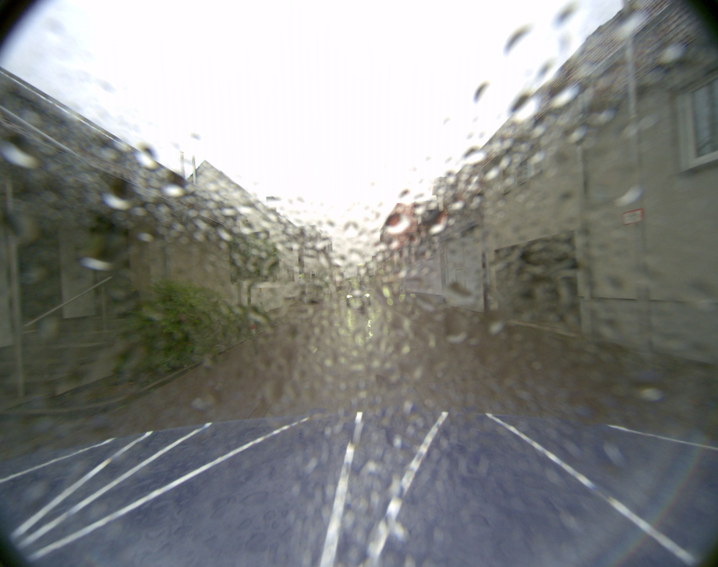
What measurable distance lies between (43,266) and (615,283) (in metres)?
11.7

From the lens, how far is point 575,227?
17.5 feet

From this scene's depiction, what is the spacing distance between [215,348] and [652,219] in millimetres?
9317

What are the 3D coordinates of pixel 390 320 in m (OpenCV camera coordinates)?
(1.29, 1.49, 10.91)

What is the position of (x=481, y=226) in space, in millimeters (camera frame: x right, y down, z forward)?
(4380, -2150, 9127)

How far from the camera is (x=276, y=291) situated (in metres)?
18.2

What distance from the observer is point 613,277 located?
461 cm

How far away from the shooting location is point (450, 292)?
13280 millimetres

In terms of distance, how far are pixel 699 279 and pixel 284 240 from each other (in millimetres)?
20968

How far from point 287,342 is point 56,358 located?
14.4ft

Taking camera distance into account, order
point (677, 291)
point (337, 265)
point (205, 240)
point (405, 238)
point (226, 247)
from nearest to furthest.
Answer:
1. point (677, 291)
2. point (205, 240)
3. point (226, 247)
4. point (405, 238)
5. point (337, 265)

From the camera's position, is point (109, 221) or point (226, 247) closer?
point (109, 221)

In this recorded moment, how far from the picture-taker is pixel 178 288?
5301 mm

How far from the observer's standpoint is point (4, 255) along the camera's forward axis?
3468mm

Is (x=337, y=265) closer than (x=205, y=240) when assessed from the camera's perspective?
No

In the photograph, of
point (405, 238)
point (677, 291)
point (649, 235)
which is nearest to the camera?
point (677, 291)

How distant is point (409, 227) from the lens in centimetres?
2551

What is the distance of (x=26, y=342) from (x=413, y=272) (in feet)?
58.8

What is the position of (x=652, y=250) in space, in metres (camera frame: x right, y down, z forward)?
(4.63, -0.57, 4.00)

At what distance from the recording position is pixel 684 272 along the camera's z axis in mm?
3616

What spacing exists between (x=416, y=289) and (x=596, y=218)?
1395cm

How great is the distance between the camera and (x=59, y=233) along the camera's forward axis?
522 centimetres
